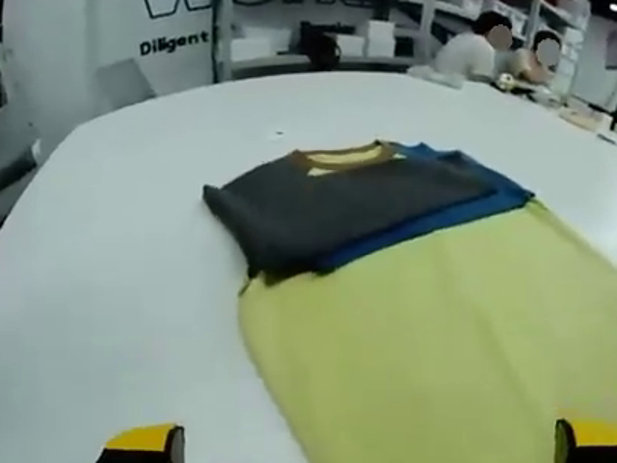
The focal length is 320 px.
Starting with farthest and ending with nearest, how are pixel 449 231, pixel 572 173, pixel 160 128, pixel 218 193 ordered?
1. pixel 160 128
2. pixel 572 173
3. pixel 218 193
4. pixel 449 231

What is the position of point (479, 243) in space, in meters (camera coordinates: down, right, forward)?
(0.007, 0.152, 0.260)

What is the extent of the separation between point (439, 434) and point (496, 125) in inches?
27.49

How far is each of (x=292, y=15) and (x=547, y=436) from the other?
2897 millimetres

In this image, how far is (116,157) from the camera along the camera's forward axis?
469 mm

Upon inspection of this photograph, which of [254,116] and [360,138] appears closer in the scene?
[360,138]

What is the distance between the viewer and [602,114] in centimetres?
117.0

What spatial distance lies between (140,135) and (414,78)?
0.956m

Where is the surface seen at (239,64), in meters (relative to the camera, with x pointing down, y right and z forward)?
(-1.049, -0.468, 1.806)

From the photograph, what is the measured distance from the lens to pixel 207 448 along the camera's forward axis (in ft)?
0.434

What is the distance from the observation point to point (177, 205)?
322 mm

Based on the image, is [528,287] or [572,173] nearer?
[528,287]

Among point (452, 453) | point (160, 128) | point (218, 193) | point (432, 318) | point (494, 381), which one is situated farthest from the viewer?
point (160, 128)

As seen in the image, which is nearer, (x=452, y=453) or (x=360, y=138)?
(x=452, y=453)

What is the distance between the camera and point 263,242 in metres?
0.244

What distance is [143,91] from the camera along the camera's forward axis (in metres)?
1.672

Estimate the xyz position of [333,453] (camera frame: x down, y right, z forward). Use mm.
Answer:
(106, 8, 129)

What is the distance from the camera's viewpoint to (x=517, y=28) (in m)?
2.350

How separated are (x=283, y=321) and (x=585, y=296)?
10.16 inches

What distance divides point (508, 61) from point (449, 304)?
249.2 cm

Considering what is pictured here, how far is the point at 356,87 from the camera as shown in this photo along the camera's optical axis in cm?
81.6

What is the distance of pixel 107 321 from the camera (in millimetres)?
201

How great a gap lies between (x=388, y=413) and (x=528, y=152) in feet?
1.850
